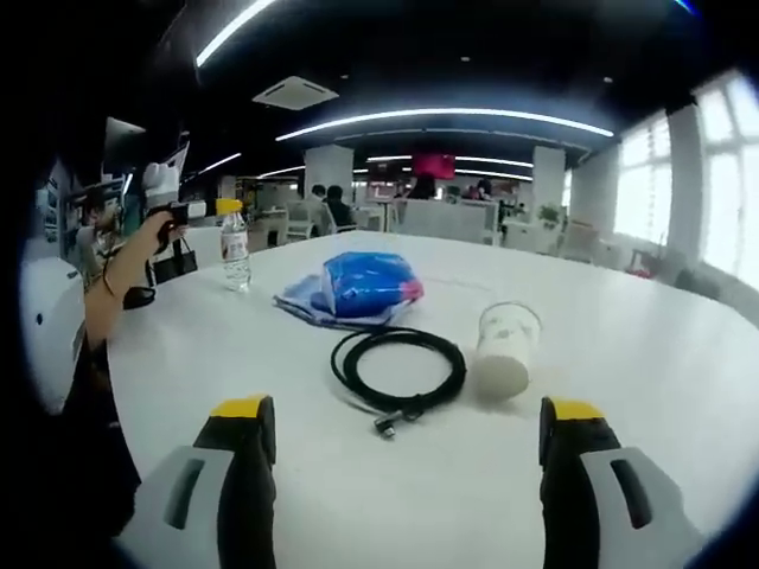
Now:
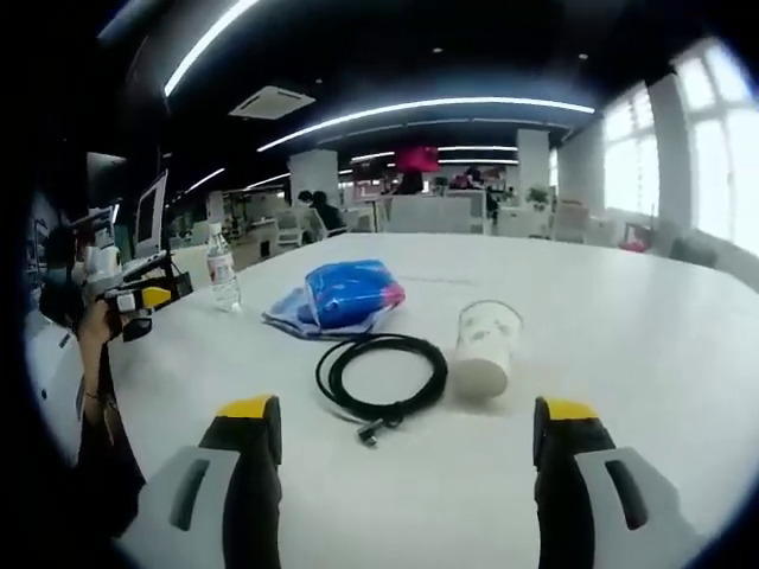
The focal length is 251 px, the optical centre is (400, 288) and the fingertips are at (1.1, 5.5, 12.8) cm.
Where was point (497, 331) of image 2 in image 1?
[520, 332]
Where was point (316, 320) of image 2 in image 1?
[331, 308]
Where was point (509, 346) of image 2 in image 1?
[530, 348]
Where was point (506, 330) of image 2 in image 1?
[529, 331]
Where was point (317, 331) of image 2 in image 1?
[331, 319]
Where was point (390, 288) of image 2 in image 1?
[409, 284]
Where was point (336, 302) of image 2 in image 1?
[354, 291]
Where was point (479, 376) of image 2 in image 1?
[502, 373]
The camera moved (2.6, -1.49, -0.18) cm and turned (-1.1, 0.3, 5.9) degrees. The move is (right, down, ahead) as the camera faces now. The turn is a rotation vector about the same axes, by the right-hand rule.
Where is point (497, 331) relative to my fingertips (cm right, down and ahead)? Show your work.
In image 1: (520, 332)
Lens distortion: too large to triangulate
Estimated depth ≈ 21.4 cm
Right of the camera ≈ 8.8 cm
Down from the camera ≈ 3.9 cm
From the fingertips = (right, down, depth) - fingertips = (8.8, 3.9, 21.4) - (1.1, 5.5, 12.8) = (7.7, -1.6, 8.6) cm
If I closed now, would that point be between the fingertips? no
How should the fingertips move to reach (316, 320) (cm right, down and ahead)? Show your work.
In image 1: (331, 308)
Lens distortion: too large to triangulate
Estimated depth ≈ 34.1 cm
Right of the camera ≈ -12.0 cm
Down from the camera ≈ 4.6 cm
From the fingertips = (right, down, depth) - fingertips = (-12.0, 4.6, 34.1) - (1.1, 5.5, 12.8) = (-13.1, -0.9, 21.3) cm
If I closed now, would that point be between the fingertips? no
